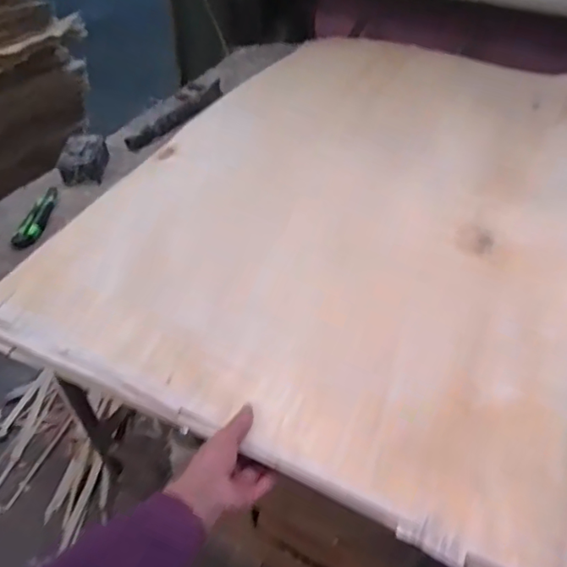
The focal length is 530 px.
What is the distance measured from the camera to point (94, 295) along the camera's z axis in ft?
2.618

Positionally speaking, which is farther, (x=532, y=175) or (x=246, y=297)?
(x=532, y=175)

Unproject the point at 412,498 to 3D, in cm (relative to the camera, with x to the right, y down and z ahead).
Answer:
(14.1, 23.4, 58.4)

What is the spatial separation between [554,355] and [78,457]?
1257 millimetres

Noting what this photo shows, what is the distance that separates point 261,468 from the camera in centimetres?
66.1

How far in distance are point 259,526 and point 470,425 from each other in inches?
20.72

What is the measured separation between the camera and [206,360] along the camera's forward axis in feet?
2.367

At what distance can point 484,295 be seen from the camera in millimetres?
753

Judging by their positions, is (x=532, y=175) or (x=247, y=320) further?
(x=532, y=175)

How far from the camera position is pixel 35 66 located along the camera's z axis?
1.480 meters

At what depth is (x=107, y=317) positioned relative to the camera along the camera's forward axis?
0.774 meters

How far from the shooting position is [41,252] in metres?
0.883

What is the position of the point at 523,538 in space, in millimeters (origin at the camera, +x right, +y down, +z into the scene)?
(245, 260, 544)

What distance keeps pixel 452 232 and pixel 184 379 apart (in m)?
0.470

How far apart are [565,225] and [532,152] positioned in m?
0.237

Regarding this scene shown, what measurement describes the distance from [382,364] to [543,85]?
913 mm

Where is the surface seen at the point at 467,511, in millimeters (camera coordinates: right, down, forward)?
(195, 241, 565)

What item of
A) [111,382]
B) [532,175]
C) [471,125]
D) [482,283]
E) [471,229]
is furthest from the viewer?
[471,125]

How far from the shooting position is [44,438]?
4.996ft

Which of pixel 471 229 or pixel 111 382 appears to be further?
pixel 471 229

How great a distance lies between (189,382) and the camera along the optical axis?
703 millimetres

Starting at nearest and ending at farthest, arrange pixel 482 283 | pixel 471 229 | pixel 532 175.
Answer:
pixel 482 283 < pixel 471 229 < pixel 532 175

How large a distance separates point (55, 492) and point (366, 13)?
162.0 centimetres
